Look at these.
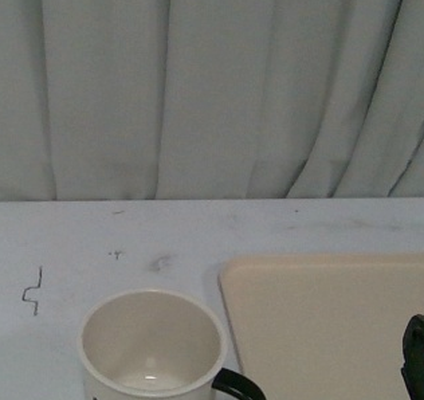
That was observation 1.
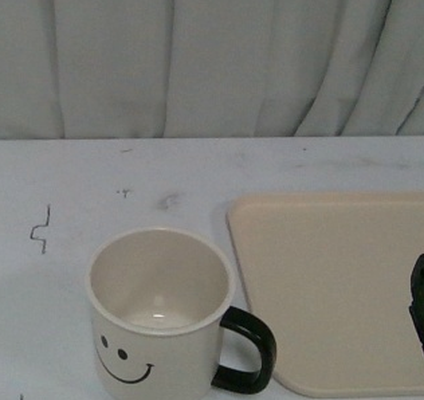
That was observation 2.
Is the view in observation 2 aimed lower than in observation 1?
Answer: Yes.
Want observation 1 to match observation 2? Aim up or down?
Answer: Down.
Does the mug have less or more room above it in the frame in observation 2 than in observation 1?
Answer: Less.
